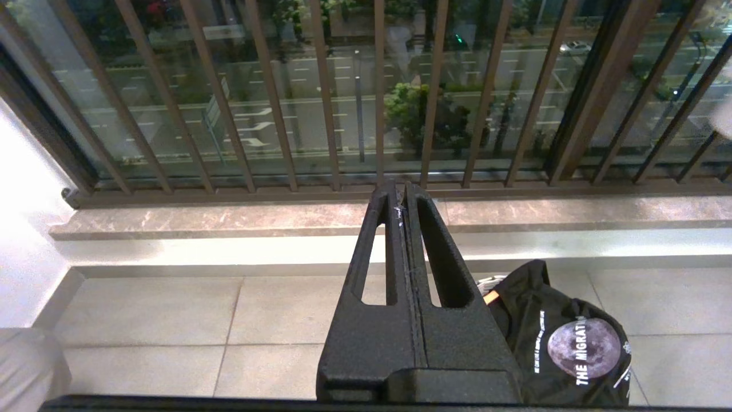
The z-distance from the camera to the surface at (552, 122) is 38.9 in.
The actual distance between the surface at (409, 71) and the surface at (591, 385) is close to 29.2 in.
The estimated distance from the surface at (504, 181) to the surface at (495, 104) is 10.3 in.
